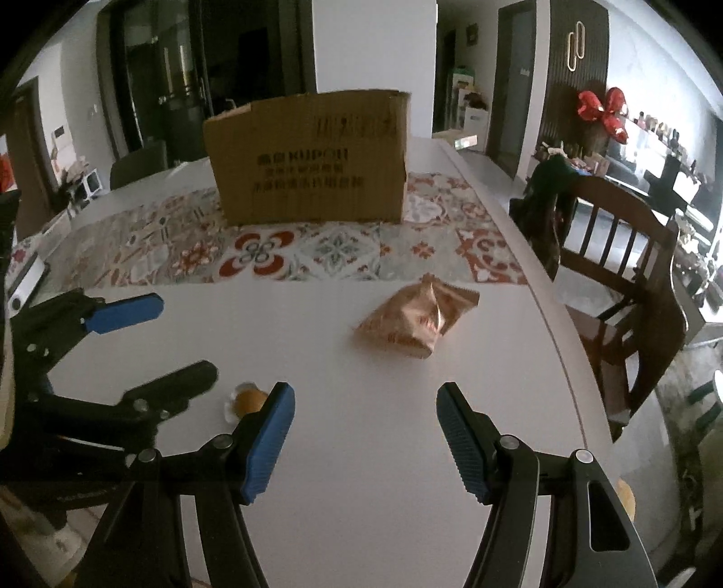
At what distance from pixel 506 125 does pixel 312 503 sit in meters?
3.49

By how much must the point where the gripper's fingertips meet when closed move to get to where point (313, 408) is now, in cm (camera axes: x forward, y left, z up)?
(4.6, 3.6, -2.8)

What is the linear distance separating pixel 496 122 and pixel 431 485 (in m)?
3.62

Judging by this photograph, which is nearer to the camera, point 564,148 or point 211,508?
point 211,508

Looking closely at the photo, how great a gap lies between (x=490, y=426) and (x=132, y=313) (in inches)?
7.70

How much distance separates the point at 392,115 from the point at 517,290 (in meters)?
0.21

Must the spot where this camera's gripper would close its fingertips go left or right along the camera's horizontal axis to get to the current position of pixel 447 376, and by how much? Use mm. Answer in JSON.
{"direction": "right", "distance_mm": 57}

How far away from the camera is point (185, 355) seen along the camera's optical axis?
201 millimetres

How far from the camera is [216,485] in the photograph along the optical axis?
0.177ft

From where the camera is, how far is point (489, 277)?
25.6 centimetres

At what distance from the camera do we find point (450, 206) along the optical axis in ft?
1.16

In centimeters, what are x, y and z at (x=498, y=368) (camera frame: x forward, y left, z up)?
(19.0, -9.9, -4.3)

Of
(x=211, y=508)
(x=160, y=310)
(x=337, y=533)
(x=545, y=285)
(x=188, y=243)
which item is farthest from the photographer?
(x=188, y=243)

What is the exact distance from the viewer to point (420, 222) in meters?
0.32

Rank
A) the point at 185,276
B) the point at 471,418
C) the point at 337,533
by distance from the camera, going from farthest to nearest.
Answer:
1. the point at 185,276
2. the point at 337,533
3. the point at 471,418

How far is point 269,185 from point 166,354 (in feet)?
0.70

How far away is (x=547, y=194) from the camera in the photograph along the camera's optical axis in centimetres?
41.6

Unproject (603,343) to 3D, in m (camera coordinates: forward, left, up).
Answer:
(0.464, -0.546, -0.073)

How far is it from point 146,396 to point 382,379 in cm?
14.6

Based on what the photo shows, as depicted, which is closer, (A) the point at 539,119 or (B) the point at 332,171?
(B) the point at 332,171

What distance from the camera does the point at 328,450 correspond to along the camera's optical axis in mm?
156

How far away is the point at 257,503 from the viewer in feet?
0.43

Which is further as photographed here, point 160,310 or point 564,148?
point 564,148

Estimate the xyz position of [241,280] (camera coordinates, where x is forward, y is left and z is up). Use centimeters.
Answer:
(26.1, 12.6, 3.1)

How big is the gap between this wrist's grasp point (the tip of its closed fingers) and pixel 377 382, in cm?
6.0

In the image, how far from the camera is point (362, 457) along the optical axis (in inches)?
6.03

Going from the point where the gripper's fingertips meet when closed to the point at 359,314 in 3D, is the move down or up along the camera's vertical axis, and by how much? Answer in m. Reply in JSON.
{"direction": "up", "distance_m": 0.034}
